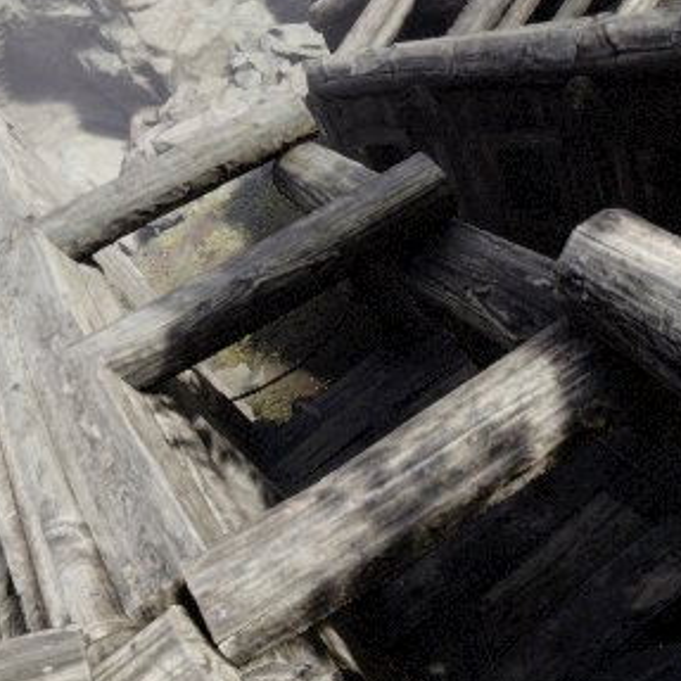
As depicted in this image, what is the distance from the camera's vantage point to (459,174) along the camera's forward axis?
1065 centimetres

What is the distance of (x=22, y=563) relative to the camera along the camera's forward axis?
330 centimetres

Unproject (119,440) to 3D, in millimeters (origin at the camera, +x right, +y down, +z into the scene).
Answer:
(-1041, 481, 3480)

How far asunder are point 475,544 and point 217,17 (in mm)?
18318

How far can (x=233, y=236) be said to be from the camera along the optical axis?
54.3ft

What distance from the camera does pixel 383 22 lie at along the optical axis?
11.9 meters

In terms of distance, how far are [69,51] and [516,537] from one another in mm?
20223

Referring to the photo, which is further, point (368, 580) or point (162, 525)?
point (162, 525)

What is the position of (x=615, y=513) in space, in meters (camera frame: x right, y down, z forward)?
(1.97, 1.28, 5.47)

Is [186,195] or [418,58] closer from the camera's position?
[186,195]

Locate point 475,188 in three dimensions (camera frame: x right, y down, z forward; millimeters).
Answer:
(1724, -1854, 10606)

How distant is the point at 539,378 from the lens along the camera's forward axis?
284 centimetres

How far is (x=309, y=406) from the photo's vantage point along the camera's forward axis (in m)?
8.02

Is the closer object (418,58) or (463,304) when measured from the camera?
(463,304)

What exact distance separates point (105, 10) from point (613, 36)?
16.2 m

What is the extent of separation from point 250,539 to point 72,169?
1920 centimetres

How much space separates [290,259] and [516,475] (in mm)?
2252

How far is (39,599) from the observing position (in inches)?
122

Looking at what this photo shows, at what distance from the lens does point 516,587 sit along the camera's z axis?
212 inches

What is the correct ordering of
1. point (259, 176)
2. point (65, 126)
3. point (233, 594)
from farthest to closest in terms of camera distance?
point (65, 126), point (259, 176), point (233, 594)

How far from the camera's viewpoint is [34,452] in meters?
3.72

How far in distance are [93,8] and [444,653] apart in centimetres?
1998

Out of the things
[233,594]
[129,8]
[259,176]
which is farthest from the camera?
[129,8]
